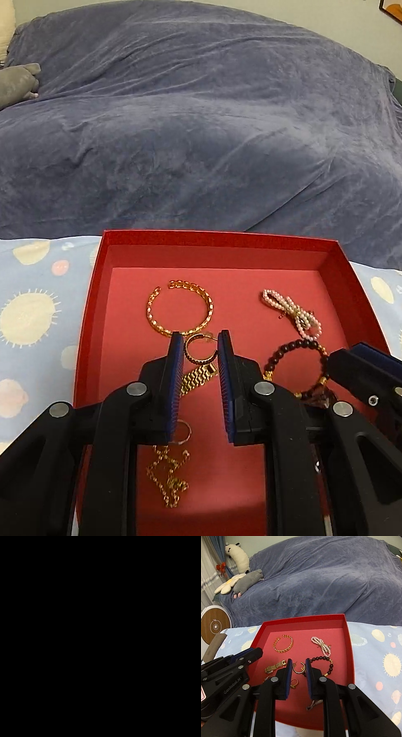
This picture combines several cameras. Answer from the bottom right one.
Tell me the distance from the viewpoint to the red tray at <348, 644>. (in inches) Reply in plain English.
The range from the camera to the red tray at <348, 644> is 6.8 in.

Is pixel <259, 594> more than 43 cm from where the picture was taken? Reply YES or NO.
YES

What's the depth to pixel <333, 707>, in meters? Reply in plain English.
Looking through the camera, pixel <333, 707> is about 0.046 m away.

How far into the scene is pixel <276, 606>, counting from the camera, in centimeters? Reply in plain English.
Pixel <276, 606> sits 75.8 cm from the camera.

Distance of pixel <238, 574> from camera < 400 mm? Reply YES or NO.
NO

